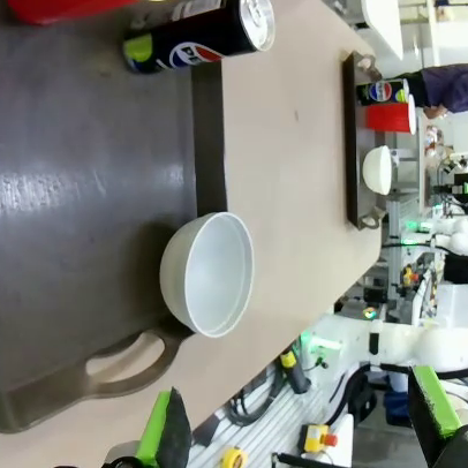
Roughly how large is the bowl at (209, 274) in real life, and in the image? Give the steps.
True size ≈ 11.0 cm
Opposite edges: (206, 214), (206, 336)
Size in pixels = 336 - 214 = 122 px
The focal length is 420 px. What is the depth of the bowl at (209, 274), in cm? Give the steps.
Distance = focal length * true size / size in pixels = 420 * 11.0 / 122 = 37.9 cm
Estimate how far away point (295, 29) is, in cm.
57.0
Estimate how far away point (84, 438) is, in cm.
28.3
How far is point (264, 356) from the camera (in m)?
0.557
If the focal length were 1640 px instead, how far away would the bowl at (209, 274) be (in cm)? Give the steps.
Distance = focal length * true size / size in pixels = 1640 * 11.0 / 122 = 147.9 cm
